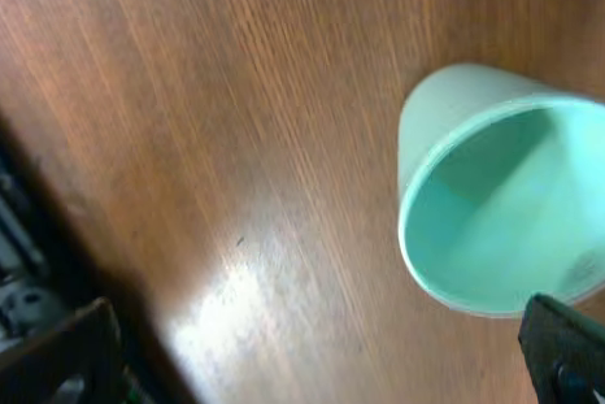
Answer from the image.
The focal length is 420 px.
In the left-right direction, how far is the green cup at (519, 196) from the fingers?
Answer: 0.083 metres right
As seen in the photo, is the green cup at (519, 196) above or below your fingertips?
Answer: above
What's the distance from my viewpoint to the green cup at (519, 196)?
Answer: 0.179 metres
